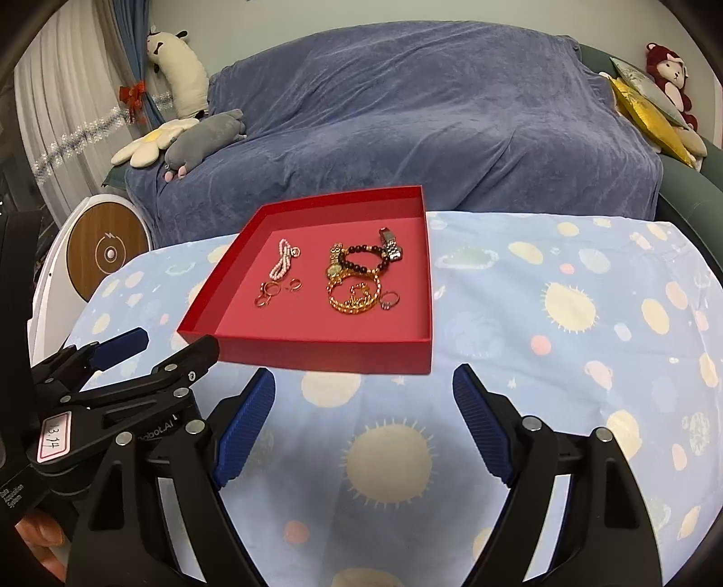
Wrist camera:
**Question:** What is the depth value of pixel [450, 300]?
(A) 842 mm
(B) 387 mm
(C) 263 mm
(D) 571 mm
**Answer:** C

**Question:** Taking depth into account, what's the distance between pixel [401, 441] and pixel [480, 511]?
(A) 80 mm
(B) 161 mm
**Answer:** A

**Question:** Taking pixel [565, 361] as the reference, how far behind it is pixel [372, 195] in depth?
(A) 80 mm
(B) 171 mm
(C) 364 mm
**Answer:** B

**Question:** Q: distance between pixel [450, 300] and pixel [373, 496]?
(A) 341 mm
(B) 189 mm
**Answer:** B

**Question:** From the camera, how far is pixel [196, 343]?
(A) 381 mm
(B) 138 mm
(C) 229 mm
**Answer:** B

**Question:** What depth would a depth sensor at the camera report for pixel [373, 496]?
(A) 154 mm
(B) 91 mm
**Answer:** A

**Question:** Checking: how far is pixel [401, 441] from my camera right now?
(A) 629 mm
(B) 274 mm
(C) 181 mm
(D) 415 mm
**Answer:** C

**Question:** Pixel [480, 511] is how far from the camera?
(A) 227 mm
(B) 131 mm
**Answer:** B

